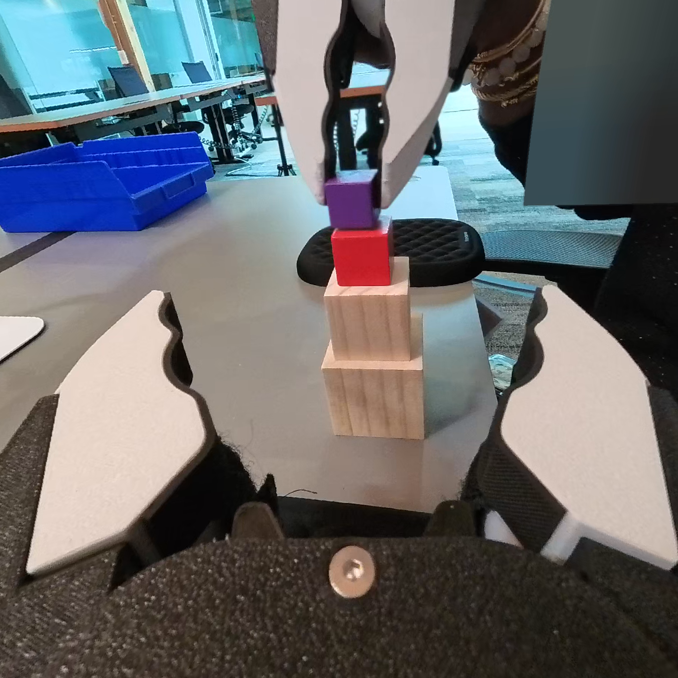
Question: Along the optical axis, what's the offset from the spot at pixel (331,665) to the grey table at (242,340), in inches? Just the number.
Answer: 10.5

Question: Quick one: depth of the red cube at (361,257), in inches? Just the number.
Answer: 6.7

Question: Is it the case that the small purple cube at (351,204) lies farther from the camera than the big pale wooden cube at (373,400)? (Y/N)
Answer: N

Question: From the camera, how far is the blue plastic bin at (92,185), in inches? Just the number.
Answer: 20.6

Question: Find the depth of the spot at pixel (558,282). Give it in inches. Just the number.
Answer: 18.0

